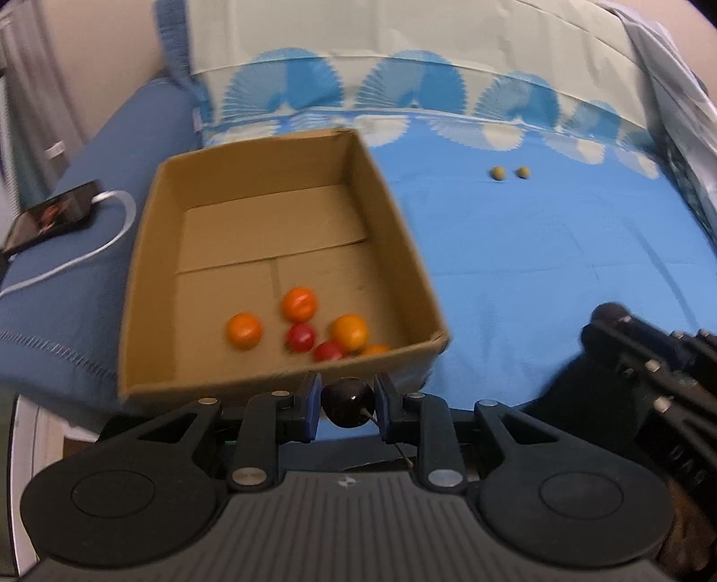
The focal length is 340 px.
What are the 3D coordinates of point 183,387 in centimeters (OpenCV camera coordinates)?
(-12.9, 6.9, 23.0)

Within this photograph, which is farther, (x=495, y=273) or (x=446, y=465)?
(x=495, y=273)

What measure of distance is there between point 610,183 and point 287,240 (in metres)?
0.791

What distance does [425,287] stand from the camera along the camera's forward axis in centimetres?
28.9

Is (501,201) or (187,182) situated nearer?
(187,182)

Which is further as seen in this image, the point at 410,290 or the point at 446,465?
the point at 410,290

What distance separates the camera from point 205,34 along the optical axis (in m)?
0.486

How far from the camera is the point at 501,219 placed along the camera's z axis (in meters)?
0.519

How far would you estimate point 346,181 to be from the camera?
51.0cm

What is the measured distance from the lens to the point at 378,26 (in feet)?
1.744

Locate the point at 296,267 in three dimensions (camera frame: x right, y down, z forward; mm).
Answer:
(-69, -40, 426)

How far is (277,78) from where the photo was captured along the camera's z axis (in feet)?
1.942

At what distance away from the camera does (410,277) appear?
32.6 cm

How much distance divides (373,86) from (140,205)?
1.808 ft

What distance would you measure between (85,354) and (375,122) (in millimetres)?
684

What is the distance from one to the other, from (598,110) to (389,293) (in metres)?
0.924

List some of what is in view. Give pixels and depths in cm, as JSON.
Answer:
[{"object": "blue sheet", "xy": [538, 268], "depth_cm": 46.3}, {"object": "cardboard box", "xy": [286, 250], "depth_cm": 44.0}]

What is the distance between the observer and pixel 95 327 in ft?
0.882
